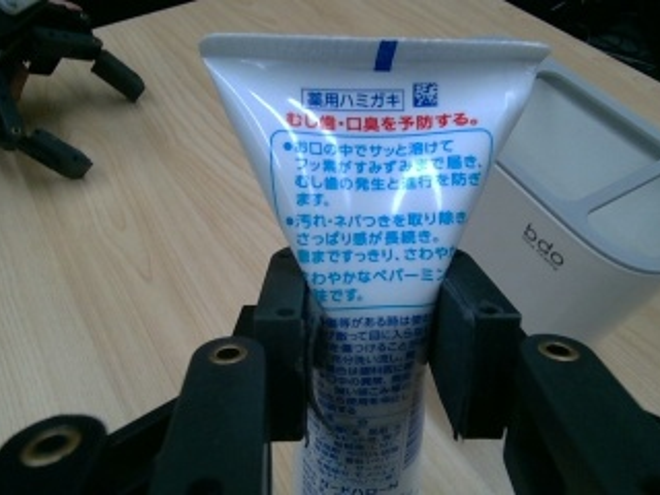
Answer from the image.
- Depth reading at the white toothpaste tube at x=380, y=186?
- 8.0 centimetres.
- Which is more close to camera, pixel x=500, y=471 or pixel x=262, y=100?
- Pixel x=262, y=100.
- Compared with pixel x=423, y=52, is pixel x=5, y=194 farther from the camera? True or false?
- True.
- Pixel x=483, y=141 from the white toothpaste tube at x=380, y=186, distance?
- 2.0 centimetres.
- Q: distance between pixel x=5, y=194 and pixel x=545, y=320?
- 35.4 centimetres.
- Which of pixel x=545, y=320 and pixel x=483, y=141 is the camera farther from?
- Pixel x=545, y=320.
